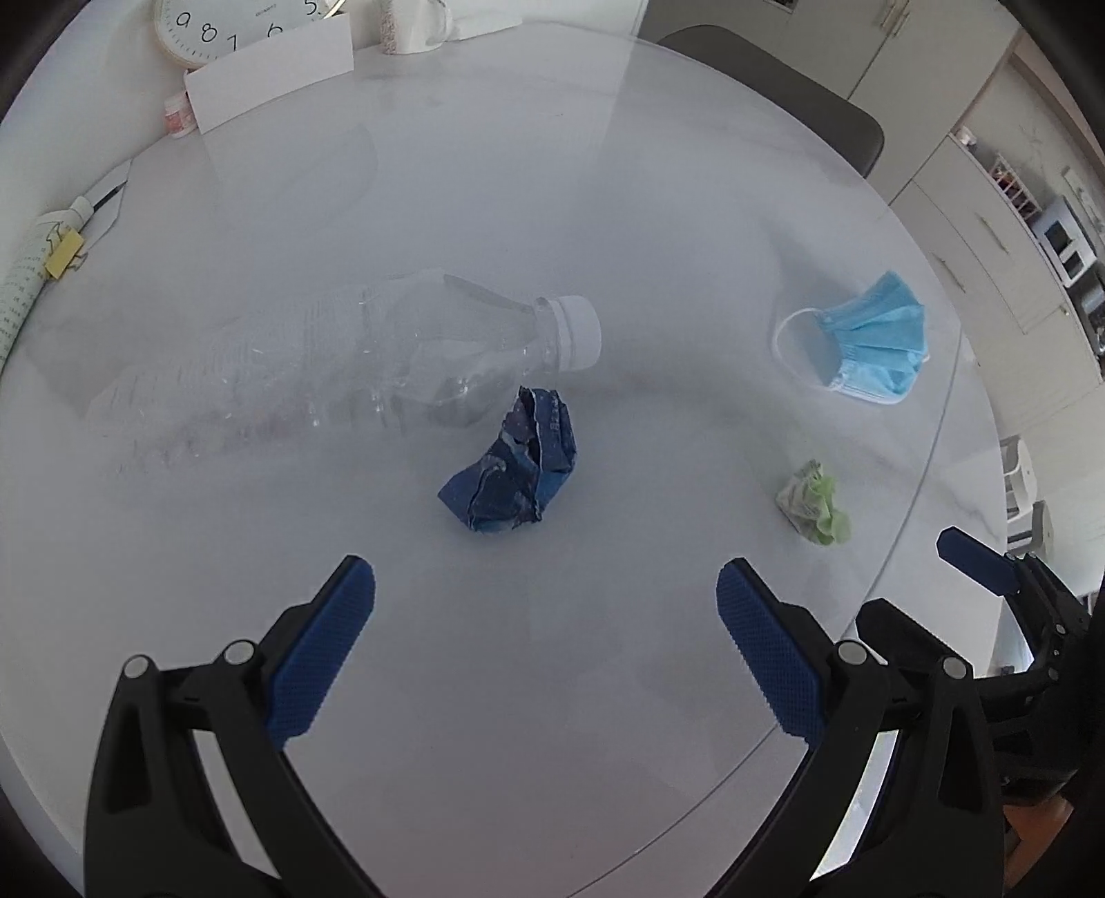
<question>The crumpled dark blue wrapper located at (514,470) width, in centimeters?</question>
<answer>3.1 centimeters.</answer>
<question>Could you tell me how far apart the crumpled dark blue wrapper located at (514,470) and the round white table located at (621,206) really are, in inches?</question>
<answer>8.3 inches.</answer>
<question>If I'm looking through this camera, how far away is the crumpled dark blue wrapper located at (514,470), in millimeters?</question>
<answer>157 millimeters.</answer>
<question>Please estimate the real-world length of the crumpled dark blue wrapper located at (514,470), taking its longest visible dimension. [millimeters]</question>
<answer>59 millimeters.</answer>
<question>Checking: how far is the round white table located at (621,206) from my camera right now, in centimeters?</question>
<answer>25.6 centimeters.</answer>
